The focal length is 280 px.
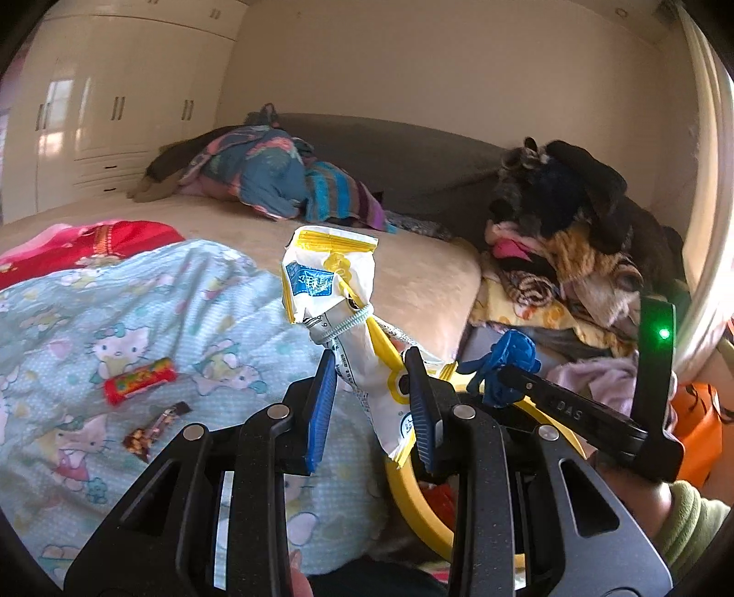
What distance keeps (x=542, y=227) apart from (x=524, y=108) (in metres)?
1.096

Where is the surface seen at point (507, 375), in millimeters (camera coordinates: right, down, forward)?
(118, 70, 210)

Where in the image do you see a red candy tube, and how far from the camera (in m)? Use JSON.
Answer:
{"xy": [140, 381], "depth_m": 0.212}

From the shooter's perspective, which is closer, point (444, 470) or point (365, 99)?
point (444, 470)

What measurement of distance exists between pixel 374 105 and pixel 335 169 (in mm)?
879

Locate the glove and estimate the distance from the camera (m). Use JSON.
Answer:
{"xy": [509, 356], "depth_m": 0.220}

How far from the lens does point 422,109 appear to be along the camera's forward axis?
1.558 metres

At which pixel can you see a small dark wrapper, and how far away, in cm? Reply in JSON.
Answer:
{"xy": [156, 430], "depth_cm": 17.7}

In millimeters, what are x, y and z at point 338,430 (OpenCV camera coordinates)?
(-28, 133, 249)

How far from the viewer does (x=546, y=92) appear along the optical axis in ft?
3.895

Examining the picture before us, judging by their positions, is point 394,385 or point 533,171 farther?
point 533,171

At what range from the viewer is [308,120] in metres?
1.744

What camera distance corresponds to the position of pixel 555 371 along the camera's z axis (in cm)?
70.0

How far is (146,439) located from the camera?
0.164 m

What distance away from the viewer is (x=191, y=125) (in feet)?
6.869

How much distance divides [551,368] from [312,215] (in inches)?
43.34

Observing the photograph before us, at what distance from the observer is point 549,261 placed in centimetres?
88.2

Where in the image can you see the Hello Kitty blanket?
(92, 331)

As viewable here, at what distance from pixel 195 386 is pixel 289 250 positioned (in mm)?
230

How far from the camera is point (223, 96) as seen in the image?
218.8cm

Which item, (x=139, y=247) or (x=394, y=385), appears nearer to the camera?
(x=394, y=385)
